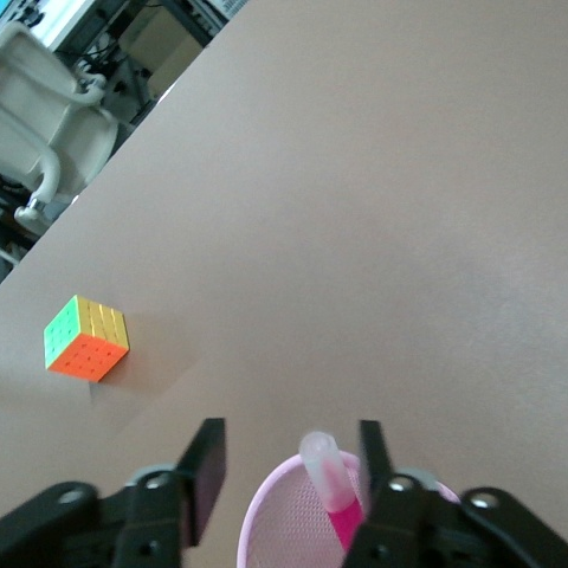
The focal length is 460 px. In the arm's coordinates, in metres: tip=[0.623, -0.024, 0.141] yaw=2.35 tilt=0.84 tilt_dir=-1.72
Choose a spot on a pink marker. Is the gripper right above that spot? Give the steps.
Pink marker: at (334, 497)
Spot straight below the gripper: (326, 471)
Error right in the image ~ -0.005 m
Error up in the image ~ -0.008 m
Image right, in the arm's axes = (cos(yaw), sin(yaw)) = (cos(2.35), sin(2.35)) = (-0.703, 0.711)
Image up, in the arm's axes = (-sin(yaw), cos(yaw)) = (-0.711, -0.703)
Move = error right * image right + error up * image up = -0.005 * (-0.703, 0.711) + (-0.008) * (-0.711, -0.703) = (0.009, 0.002) m
Target = tip + move = (0.623, -0.024) + (0.009, 0.002) = (0.632, -0.022) m
Distance to move = sqrt(0.009**2 + 0.002**2) = 0.009 m
Lined up (within 0.02 m)? 0.009 < 0.02, so yes
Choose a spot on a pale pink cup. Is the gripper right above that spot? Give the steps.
Pale pink cup: at (258, 528)
Spot straight below the gripper: (326, 471)
Error right in the image ~ -0.058 m
Error up in the image ~ -0.016 m
Image right, in the arm's axes = (cos(yaw), sin(yaw)) = (cos(2.35), sin(2.35)) = (-0.703, 0.711)
Image up, in the arm's axes = (-sin(yaw), cos(yaw)) = (-0.711, -0.703)
Move = error right * image right + error up * image up = -0.058 * (-0.703, 0.711) + (-0.016) * (-0.711, -0.703) = (0.052, -0.030) m
Target = tip + move = (0.623, -0.024) + (0.052, -0.030) = (0.675, -0.054) m
Distance to move = sqrt(0.052**2 + (-0.030)**2) = 0.060 m
Lined up (within 0.02 m)? 0.060 >= 0.02, so no
